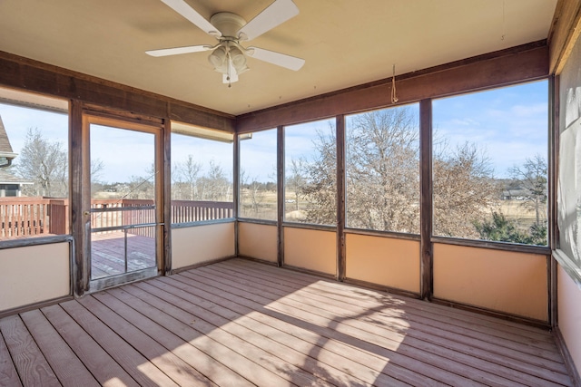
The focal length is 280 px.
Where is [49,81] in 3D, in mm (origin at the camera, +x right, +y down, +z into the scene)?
(-2680, -1252, 3146)

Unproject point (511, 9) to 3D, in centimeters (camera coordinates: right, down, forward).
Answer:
(169, -141, 216)

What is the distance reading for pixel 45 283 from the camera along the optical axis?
10.3 ft

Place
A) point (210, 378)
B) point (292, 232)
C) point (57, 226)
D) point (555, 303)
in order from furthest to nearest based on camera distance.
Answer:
point (292, 232) > point (57, 226) > point (555, 303) > point (210, 378)

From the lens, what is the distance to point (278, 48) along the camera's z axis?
2.76m

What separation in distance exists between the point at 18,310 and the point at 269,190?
3.43 meters

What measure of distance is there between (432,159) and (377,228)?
1.09 meters

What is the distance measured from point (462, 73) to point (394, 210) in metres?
1.69

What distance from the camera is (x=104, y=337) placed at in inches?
97.3

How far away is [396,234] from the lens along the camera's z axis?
354cm

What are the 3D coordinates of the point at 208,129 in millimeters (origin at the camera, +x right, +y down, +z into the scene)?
(-1431, -1123, 4930)

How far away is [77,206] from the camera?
337 centimetres

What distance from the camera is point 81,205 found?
3410 mm

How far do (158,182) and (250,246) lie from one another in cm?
192

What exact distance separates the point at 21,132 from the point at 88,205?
3.30ft

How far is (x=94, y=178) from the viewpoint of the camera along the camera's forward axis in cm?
360

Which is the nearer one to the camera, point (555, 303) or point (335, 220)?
point (555, 303)

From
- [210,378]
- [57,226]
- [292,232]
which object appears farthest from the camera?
[292,232]

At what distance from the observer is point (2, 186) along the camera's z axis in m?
2.91

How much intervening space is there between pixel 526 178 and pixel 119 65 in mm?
4386

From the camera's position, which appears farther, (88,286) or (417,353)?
(88,286)

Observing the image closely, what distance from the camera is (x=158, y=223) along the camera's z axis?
425cm

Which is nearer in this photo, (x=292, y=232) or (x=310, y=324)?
(x=310, y=324)
